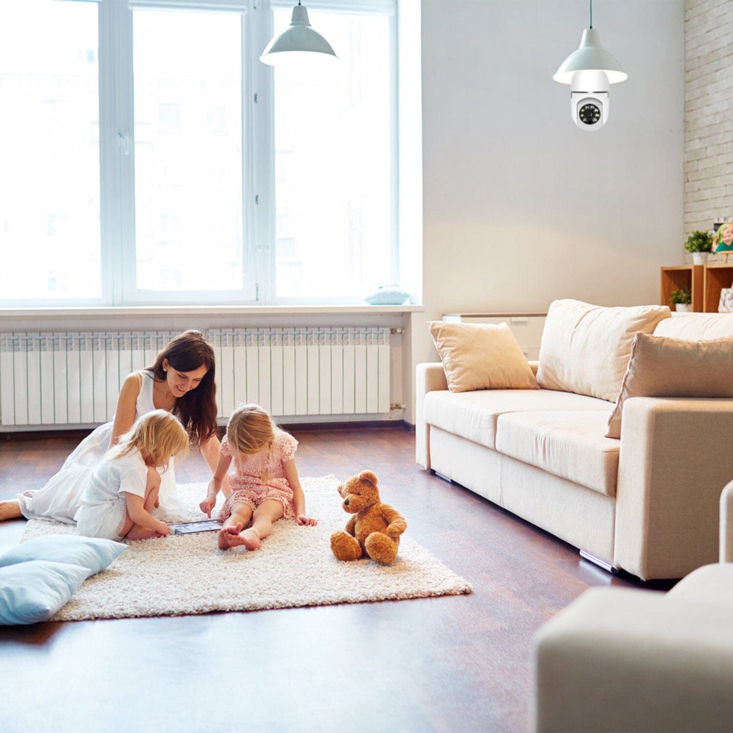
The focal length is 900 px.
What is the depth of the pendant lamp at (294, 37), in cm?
423.0
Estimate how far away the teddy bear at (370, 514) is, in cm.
287.3
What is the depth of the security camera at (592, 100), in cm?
507.8
